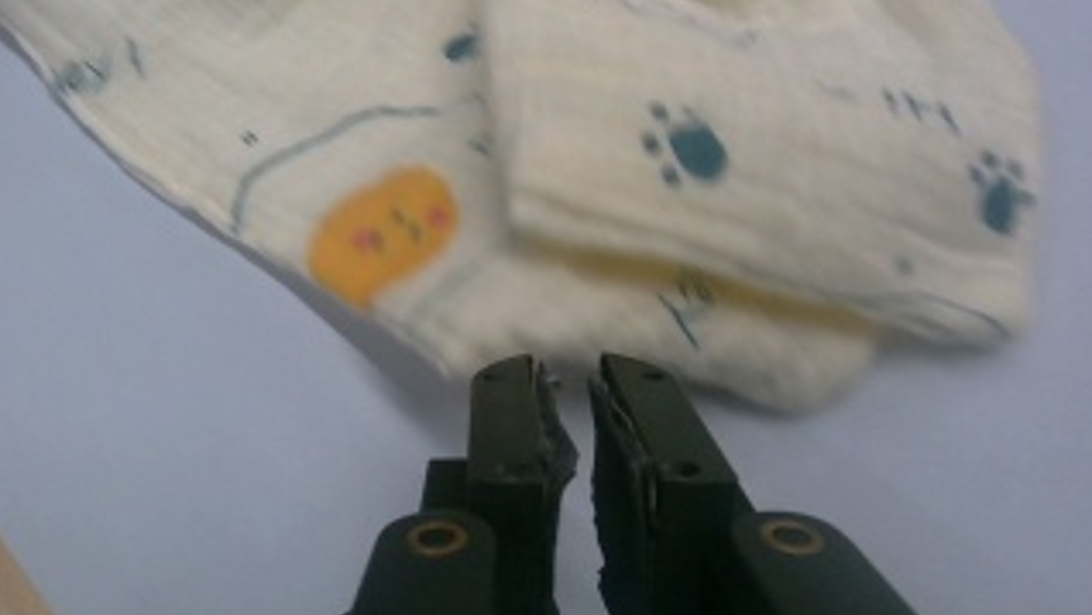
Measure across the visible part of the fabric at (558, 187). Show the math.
True size ≈ 20.3 cm
Edge pixels: (152, 187), (1031, 187)
Size in pixels = 1031 - 152 = 879 px
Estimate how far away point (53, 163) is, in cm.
19.6
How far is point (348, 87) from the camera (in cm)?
19.4
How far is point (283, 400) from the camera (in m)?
0.161
